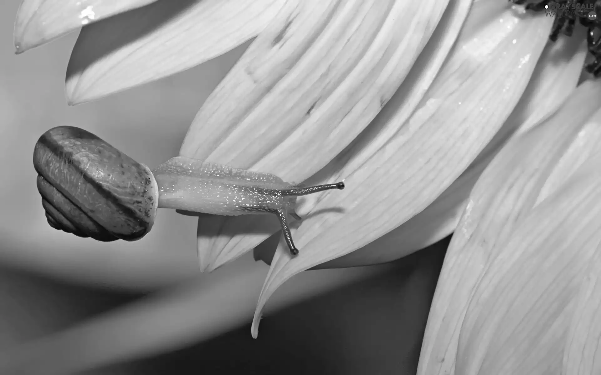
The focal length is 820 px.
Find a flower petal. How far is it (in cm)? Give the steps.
Position in the image: (455, 198)
Opposite edges: (326, 267), (585, 44)
Apparent size = √((585 − 326)² + (267 − 44)²) = 342 px
Physical size ≈ 4.9 cm
Depth = focal length × physical size / apparent size = 820 × 4.9 / 342 = 11.7 cm
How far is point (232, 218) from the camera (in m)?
0.11
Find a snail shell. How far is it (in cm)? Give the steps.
Position in the image: (93, 186)
Opposite edges: (35, 144), (150, 228)
Apparent size = √((150 − 35)² + (228 − 144)²) = 142 px
Physical size ≈ 1.8 cm
Depth = focal length × physical size / apparent size = 820 × 1.8 / 142 = 10.4 cm
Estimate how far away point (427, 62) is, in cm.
11.1
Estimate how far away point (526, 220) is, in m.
0.11
